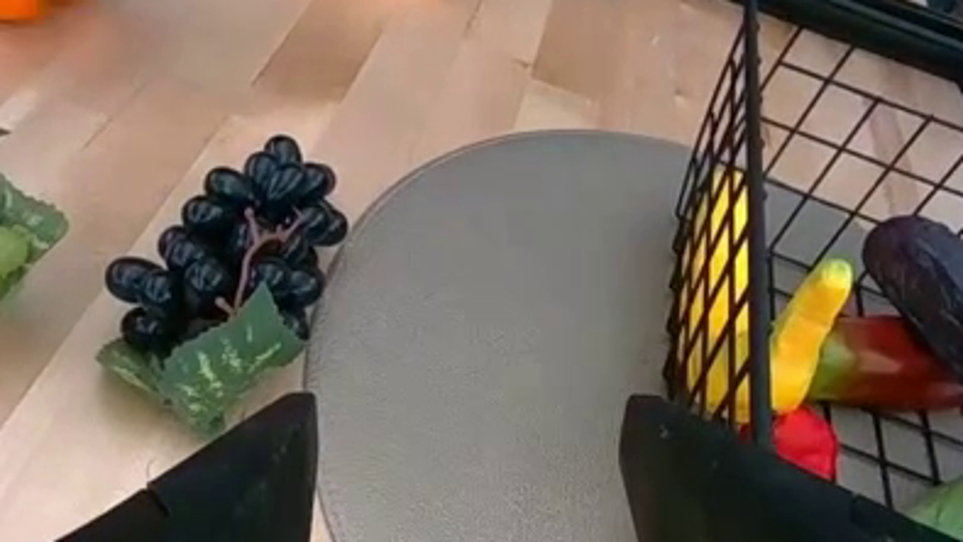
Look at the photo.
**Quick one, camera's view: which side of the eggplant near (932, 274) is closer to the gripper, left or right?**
left

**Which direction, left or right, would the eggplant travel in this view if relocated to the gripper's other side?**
left

